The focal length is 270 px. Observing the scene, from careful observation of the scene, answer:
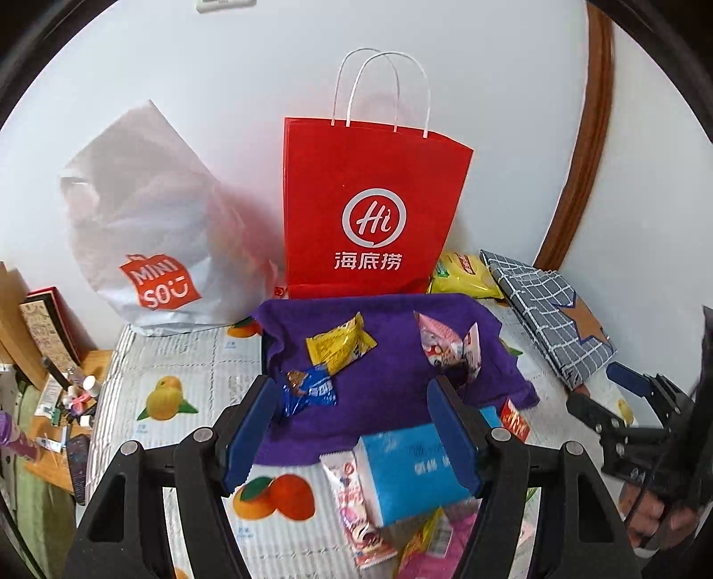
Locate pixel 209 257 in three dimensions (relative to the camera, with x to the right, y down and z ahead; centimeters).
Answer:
(-15.8, -5.7, 27.1)

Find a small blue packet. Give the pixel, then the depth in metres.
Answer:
[310, 390], 0.288 metres

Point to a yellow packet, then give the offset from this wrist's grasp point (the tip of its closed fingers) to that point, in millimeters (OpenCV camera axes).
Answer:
(339, 345), offset (-14, 8, 188)

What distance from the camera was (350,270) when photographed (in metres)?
0.38

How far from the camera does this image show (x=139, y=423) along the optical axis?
0.23 meters

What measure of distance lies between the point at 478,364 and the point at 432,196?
0.22 metres

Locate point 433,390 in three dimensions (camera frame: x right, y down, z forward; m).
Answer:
(0.034, 0.034, 0.108)

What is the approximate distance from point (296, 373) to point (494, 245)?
1.771 feet

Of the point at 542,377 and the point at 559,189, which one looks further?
the point at 559,189

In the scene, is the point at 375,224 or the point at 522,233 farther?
the point at 522,233

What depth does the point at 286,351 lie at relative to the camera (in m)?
0.34

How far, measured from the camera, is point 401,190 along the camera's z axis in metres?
0.31

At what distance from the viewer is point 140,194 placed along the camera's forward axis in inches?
7.03

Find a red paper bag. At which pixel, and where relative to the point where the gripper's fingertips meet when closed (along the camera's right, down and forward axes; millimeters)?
(370, 214), offset (24, -153, 196)

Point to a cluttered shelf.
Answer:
(58, 392)

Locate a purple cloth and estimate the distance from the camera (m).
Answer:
[392,321], 0.410 m

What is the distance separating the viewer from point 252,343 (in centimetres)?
35.5

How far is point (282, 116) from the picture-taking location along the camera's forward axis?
0.32 metres

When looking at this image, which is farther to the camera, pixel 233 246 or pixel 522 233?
pixel 522 233

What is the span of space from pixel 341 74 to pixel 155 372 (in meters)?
0.49

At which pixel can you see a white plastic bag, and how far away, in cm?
(147,232), 21.0 cm

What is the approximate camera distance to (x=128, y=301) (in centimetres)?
27.2

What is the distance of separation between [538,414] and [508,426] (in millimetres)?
99
